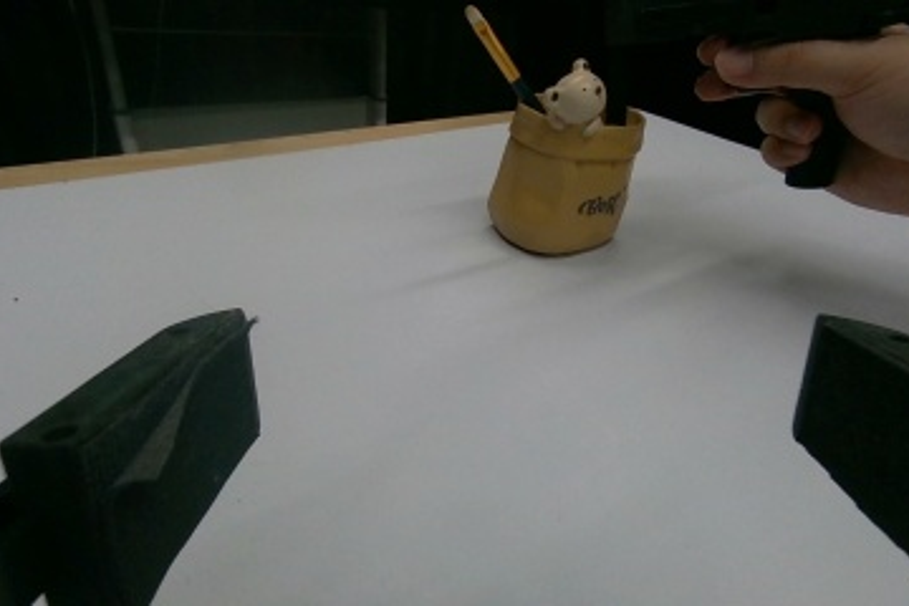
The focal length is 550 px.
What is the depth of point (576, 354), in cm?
25.1
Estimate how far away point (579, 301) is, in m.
0.290
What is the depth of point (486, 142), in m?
0.509
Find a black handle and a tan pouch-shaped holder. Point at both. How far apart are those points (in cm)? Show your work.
Black handle: at (814, 172), depth ≈ 29.5 cm
Tan pouch-shaped holder: at (561, 188), depth ≈ 30.1 cm
Offset across the image ≈ 13.6 cm
Depth offset = 30.1 − 29.5 = 0.6 cm
Distance = √(offset across the image² + depth offset²) = √(13.6² + 0.6²) = 13.6 cm
